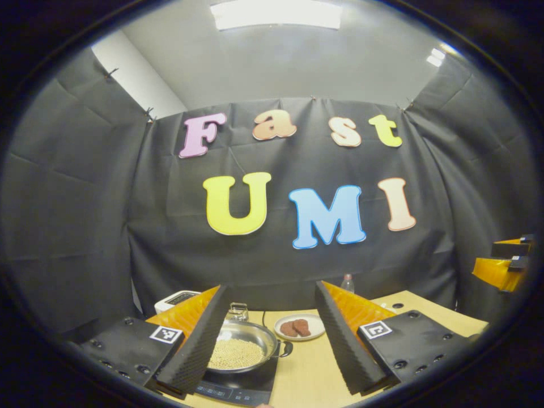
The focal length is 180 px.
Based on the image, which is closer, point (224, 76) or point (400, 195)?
point (400, 195)

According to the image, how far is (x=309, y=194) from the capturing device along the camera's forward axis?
889mm

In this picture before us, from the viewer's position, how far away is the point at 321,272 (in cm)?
77.9

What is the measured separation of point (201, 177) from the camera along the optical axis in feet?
3.038

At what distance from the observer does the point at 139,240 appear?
81.3 centimetres

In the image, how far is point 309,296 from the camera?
2.468 feet

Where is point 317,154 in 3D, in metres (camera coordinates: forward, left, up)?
(0.950, -0.251, 0.312)

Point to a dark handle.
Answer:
[287,349]

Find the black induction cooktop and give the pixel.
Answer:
(237, 388)

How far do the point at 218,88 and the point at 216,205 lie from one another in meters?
2.317

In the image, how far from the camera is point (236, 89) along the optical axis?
2113mm

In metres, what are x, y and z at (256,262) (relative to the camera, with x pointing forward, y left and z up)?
(0.810, 0.069, -0.313)

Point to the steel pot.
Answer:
(243, 349)

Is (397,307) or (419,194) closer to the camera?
(397,307)

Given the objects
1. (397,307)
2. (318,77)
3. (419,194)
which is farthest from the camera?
(318,77)

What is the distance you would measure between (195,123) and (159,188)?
55.8cm

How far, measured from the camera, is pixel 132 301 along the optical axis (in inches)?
25.67

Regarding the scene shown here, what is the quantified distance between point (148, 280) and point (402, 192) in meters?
1.568

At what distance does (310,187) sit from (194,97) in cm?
256.5

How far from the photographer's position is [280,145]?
970mm
